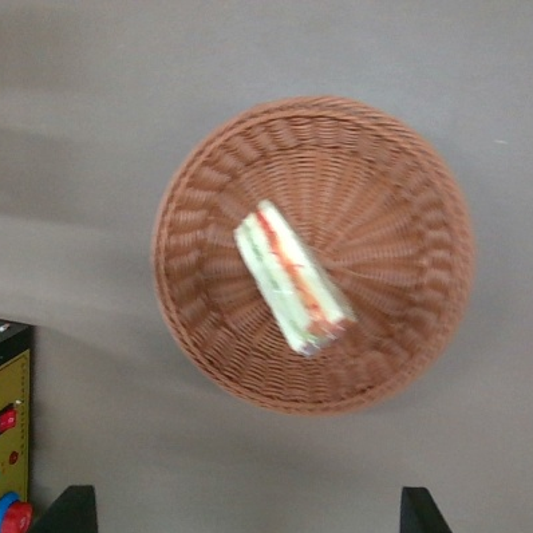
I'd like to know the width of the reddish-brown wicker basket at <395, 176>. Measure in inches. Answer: 11.5 in
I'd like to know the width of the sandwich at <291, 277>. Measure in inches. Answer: 2.1 in
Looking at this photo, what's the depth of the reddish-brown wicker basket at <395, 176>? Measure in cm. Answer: 48.2 cm
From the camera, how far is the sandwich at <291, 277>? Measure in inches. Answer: 17.4 in
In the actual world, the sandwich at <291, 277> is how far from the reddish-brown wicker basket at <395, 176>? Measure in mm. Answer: 144 mm
